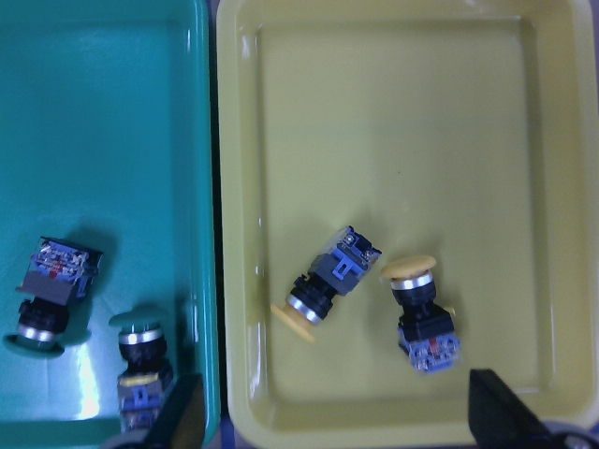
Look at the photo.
So how far away from us is the surface at [338, 256] in this picture?
Answer:
285 millimeters
Find out if the surface at [225, 77] is farther than 200 millimeters from the camera
Answer:
Yep
Estimate depth: the surface at [22, 160].
Answer:
317 millimeters
Tell me how far it is between the surface at [27, 332] and the surface at [315, 61].
Answer:
273 millimeters
Tell me if the surface at [315, 61] is nearer to the camera than 200 millimeters.
Answer:
Nope
